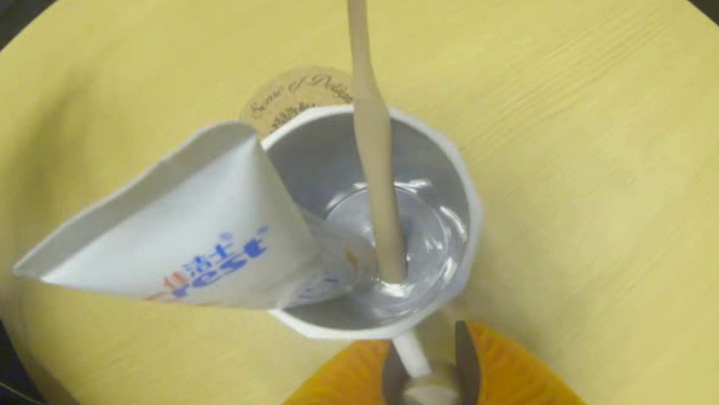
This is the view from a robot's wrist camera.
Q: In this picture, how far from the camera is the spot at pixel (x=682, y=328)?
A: 17.8cm
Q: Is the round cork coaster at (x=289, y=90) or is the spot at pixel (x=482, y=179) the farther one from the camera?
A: the round cork coaster at (x=289, y=90)
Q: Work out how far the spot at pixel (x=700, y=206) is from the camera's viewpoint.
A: 19.9cm
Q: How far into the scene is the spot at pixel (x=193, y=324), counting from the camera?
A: 23.5cm
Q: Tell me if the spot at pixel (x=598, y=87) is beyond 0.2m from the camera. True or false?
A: true
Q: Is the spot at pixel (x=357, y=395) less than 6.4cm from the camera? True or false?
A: false
